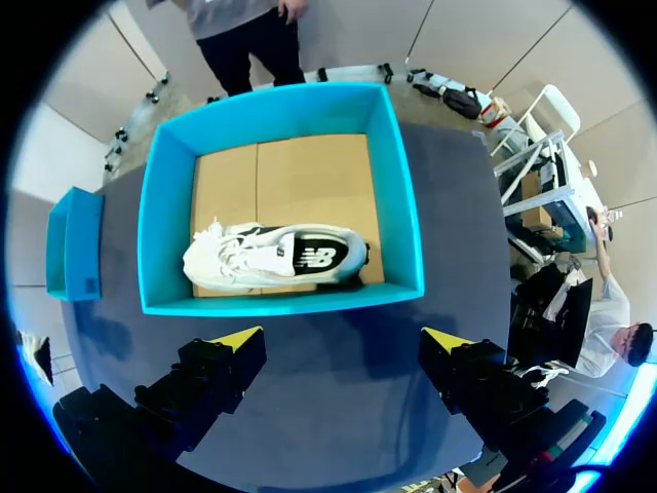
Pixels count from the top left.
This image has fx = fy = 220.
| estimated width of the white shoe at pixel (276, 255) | 76 millimeters |
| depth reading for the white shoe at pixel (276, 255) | 252 millimeters |
